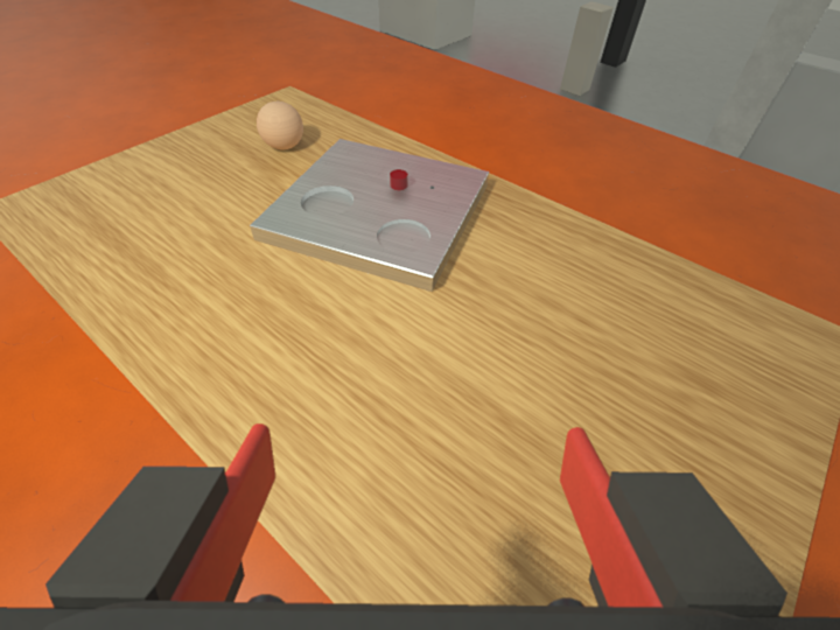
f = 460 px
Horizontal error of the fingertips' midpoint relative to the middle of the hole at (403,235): 21 cm
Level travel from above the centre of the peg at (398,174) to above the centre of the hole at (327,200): 6 cm
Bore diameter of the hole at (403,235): 4 cm
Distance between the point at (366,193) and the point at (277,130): 11 cm
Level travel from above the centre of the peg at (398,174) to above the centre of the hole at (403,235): 6 cm
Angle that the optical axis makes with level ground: 49 deg
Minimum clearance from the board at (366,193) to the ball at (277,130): 3 cm
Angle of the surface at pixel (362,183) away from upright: 90 deg
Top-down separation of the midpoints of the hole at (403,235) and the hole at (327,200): 7 cm
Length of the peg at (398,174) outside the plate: 1 cm
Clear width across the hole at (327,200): 4 cm
